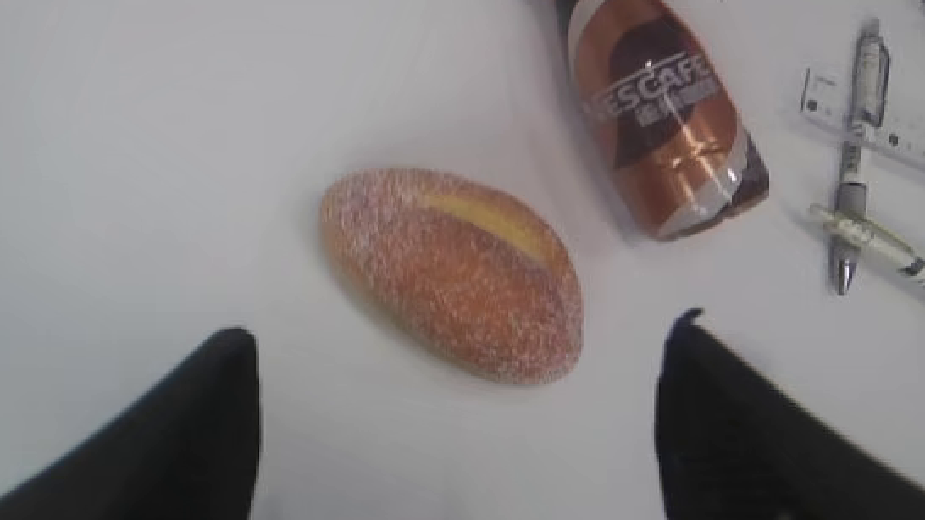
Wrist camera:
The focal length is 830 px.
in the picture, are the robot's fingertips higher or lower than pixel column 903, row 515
Higher.
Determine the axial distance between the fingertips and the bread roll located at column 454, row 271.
About 0.149 m.
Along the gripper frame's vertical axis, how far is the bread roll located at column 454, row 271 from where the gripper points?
0.061 m down.
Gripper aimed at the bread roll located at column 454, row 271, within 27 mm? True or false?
False
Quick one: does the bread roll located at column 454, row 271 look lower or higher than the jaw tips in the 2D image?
Higher.
